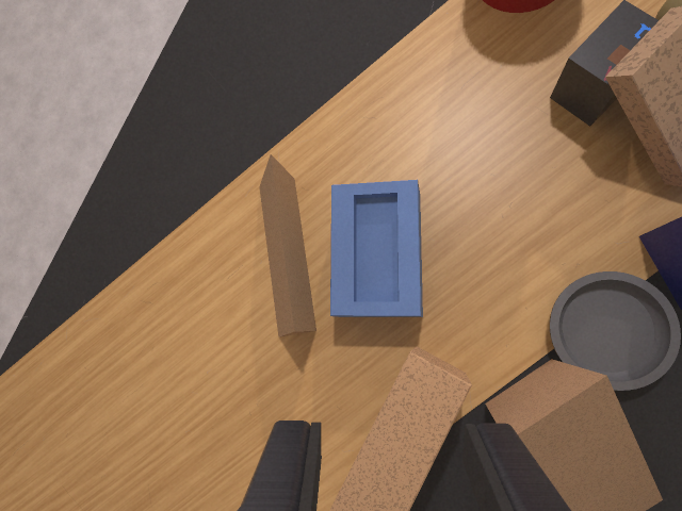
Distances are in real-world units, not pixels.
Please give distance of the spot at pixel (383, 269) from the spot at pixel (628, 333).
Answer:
5.6 in
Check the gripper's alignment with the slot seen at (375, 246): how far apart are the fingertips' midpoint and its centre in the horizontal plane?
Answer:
3.0 in
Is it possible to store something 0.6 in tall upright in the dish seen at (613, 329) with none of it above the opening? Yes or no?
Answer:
No
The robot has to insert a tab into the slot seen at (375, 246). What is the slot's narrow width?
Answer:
1.0 in
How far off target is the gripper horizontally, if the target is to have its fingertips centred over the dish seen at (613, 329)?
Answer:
4.2 in
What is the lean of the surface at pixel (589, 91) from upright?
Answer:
0 degrees
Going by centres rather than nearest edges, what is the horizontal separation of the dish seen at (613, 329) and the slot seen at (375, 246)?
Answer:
5.4 in
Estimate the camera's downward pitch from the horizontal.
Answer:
75 degrees
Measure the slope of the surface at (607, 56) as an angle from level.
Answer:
0 degrees
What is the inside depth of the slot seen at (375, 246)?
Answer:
0.3 in
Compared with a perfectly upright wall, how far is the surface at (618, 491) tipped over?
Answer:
44 degrees
